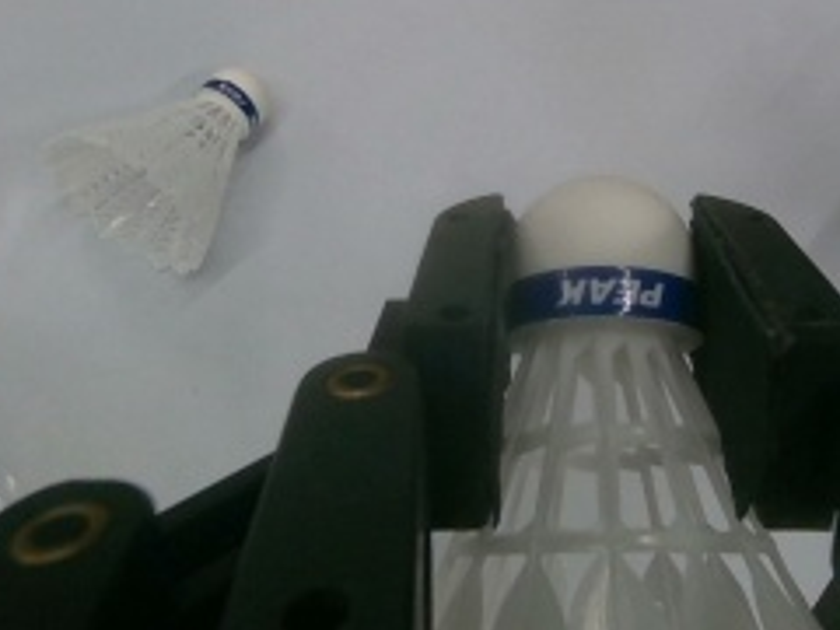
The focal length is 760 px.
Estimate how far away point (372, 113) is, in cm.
33.9
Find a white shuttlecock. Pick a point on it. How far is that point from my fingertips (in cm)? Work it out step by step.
Where the fingertips would meet: at (590, 263), depth ≈ 11.4 cm
White shuttlecock: at (141, 169), depth ≈ 28.3 cm
Ahead = object depth - fingertip depth = 28.3 - 11.4 = 16.9 cm
Right of the fingertips ≈ -15.3 cm
Down from the fingertips ≈ -2.4 cm
Distance = √(ahead² + right² + down²) = √(16.9² + (-15.3)² + (-2.4)²) = 22.9 cm
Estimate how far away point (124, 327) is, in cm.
28.1
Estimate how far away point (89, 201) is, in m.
0.28
